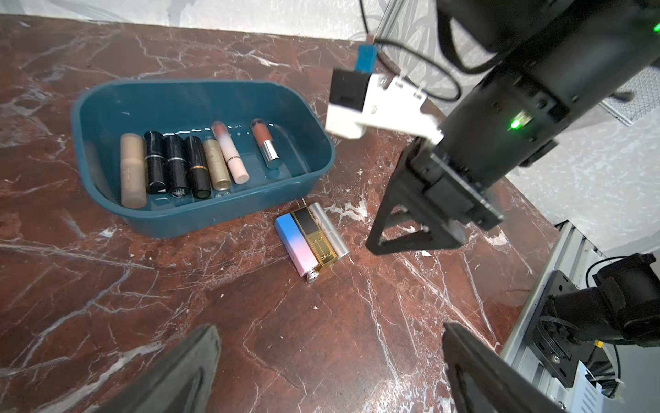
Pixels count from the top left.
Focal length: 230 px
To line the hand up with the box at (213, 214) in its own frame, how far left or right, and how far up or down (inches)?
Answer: left by 4.5, down by 0.9
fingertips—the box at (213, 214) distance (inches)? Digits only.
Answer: 7.1
